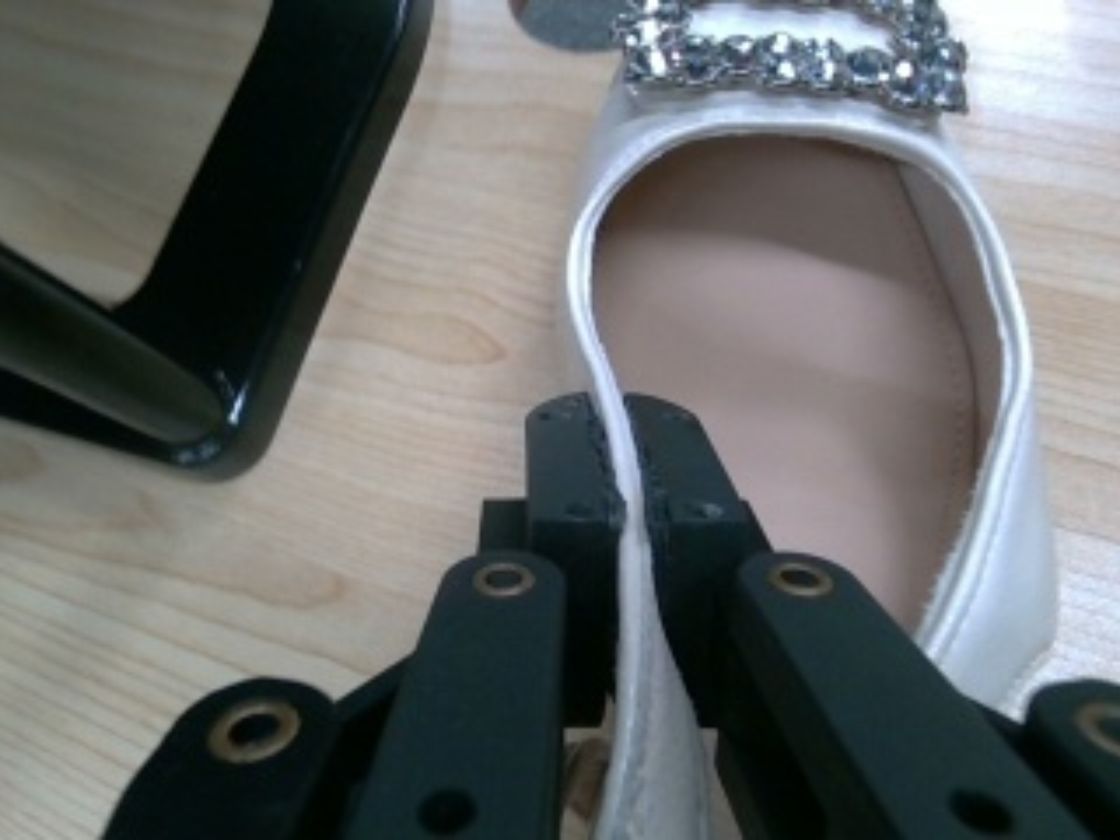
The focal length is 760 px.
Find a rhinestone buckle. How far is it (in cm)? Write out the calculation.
Position in the image: (904, 78)
Edge pixels: (624, 57), (967, 57)
Span in pixels = 967 − 624 = 343 px
Actual span ≈ 5.3 cm
Depth = focal length × actual span / span in pixels = 760 × 5.3 / 343 = 11.7 cm
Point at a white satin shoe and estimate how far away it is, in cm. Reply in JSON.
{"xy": [796, 299], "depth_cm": 14.9}
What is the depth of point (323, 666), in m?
0.150
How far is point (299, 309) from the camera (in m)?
0.168
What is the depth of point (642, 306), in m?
0.158
